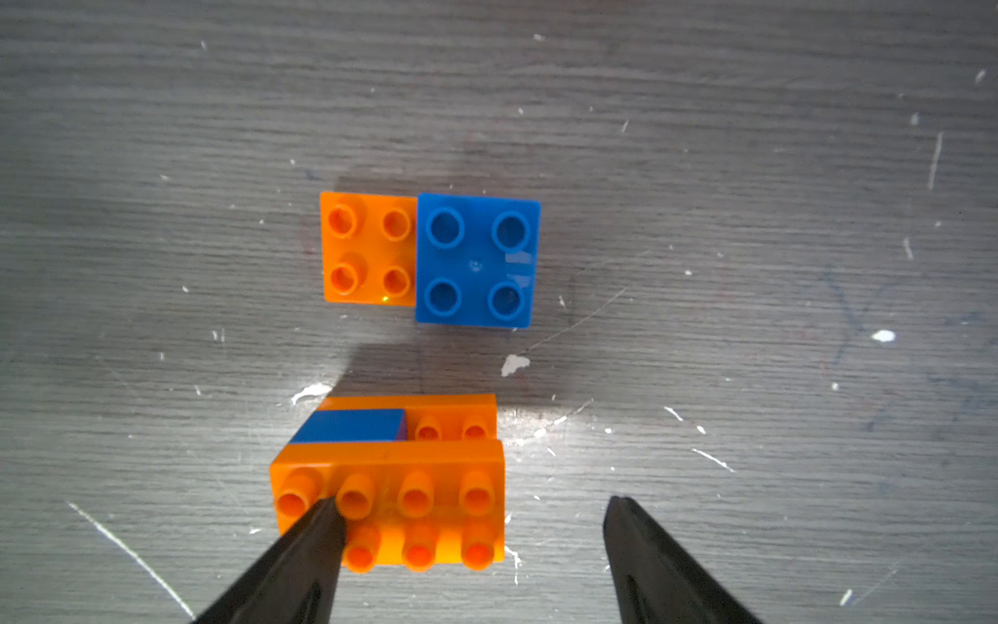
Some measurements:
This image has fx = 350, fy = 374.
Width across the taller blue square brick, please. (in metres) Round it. 0.03
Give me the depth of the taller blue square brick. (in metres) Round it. 0.09
